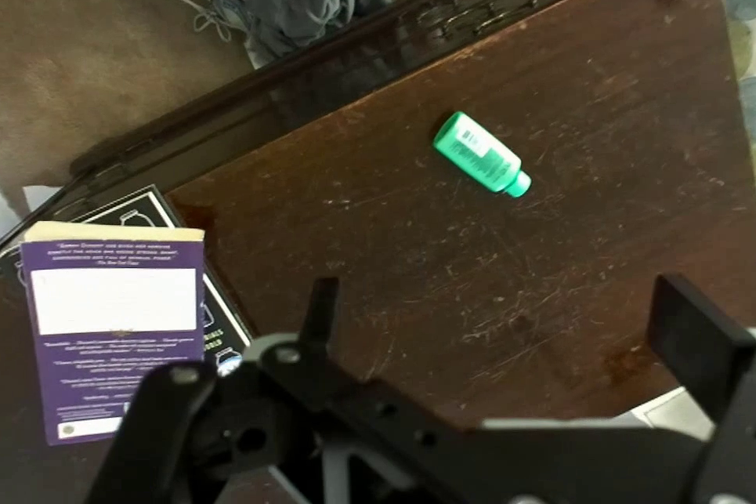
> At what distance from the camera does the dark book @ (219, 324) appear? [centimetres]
54.6 centimetres.
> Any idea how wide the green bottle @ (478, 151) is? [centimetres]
4.1 centimetres.
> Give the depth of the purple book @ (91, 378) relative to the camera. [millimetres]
528 millimetres.
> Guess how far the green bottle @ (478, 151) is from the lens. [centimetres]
50.9 centimetres.
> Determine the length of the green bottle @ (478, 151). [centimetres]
8.8 centimetres.
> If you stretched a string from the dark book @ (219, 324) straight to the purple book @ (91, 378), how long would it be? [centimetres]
12.3 centimetres.
